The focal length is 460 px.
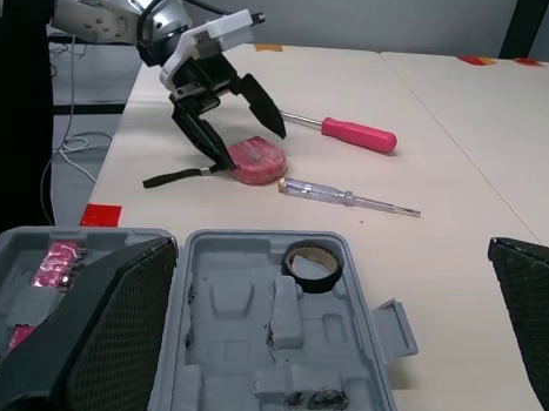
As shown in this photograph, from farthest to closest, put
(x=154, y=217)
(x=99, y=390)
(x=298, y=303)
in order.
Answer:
(x=154, y=217) → (x=298, y=303) → (x=99, y=390)

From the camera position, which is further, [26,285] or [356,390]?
[26,285]

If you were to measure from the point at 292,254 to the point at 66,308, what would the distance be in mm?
268

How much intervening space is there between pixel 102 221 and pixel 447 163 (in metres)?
0.349

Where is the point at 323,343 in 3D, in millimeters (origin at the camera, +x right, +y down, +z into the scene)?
(29, 84, 273)

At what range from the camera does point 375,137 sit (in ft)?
1.612

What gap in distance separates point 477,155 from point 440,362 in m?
0.308

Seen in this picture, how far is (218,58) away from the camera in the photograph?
42.8cm

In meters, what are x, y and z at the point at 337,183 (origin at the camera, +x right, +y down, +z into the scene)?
(0.060, -0.021, 0.438)

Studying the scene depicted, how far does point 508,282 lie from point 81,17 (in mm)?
423

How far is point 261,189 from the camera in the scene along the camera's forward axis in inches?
16.65

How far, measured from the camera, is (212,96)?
0.446m

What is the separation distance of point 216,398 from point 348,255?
0.139 m

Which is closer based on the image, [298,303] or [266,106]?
[298,303]

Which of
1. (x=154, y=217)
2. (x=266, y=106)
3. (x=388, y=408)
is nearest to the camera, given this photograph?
(x=388, y=408)

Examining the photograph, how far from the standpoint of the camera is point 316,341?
0.275m

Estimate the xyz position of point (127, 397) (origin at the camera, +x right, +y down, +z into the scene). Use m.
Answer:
(-0.024, 0.031, 0.073)

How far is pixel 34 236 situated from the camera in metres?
0.323

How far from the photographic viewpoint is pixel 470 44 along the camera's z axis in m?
0.852

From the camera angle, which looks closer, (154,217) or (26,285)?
(26,285)

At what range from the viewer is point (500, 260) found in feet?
0.319

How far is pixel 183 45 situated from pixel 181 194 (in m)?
0.128

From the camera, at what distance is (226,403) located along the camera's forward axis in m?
0.238
